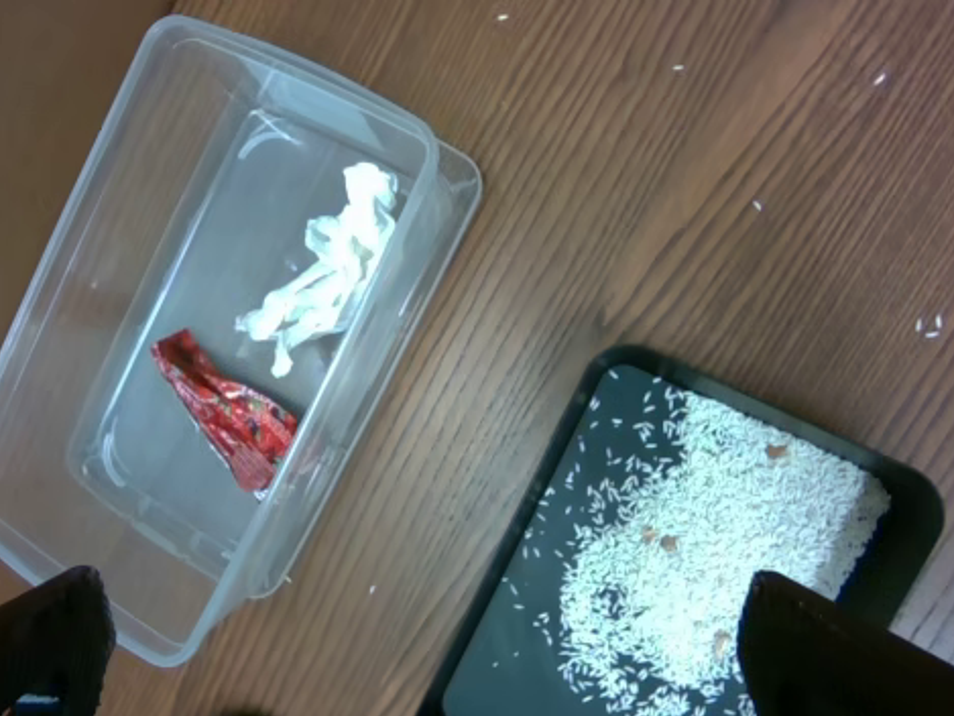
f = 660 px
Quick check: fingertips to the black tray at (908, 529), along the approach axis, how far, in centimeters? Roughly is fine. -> It's 20 cm.
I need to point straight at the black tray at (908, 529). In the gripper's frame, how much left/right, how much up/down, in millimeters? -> Shift 253 mm right and 150 mm down.
